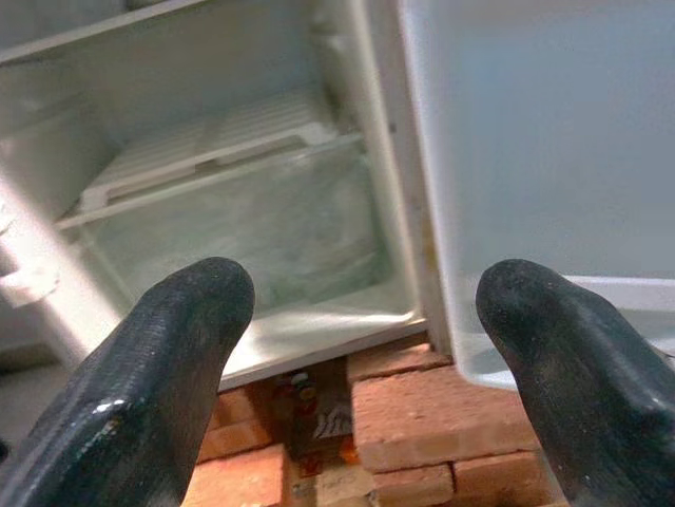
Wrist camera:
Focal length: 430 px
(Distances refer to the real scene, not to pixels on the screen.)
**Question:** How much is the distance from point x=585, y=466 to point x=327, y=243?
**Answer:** Around 51.2 cm.

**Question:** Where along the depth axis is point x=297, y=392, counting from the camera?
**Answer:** Maybe 79.2 cm.

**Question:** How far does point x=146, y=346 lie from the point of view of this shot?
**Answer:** Somewhere near 6.3 cm.

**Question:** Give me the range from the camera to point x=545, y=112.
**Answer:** It's about 26.4 cm away.

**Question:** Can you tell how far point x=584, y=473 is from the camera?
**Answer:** Roughly 6.8 cm from the viewpoint.

